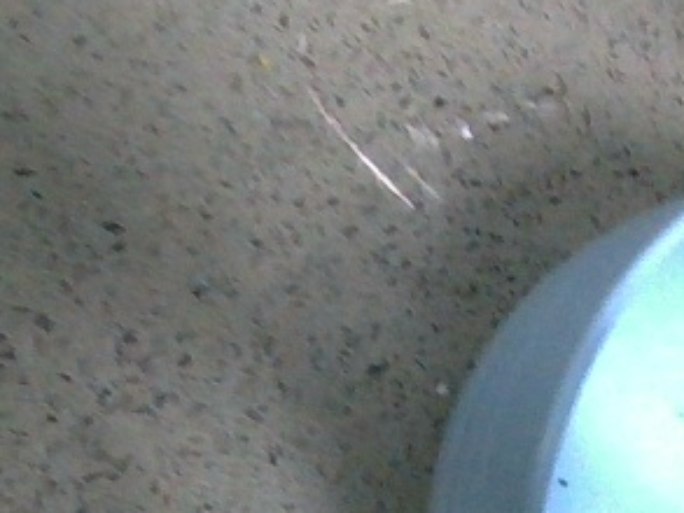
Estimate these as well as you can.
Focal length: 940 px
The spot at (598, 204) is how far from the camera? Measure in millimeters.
About 206 mm.
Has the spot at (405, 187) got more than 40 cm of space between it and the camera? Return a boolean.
False
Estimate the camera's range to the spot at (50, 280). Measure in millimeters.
About 146 mm.
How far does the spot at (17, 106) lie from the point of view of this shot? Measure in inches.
About 5.7 in.
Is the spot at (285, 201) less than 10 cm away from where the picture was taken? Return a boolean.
False
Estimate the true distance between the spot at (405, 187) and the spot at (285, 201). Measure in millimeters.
About 26 mm.
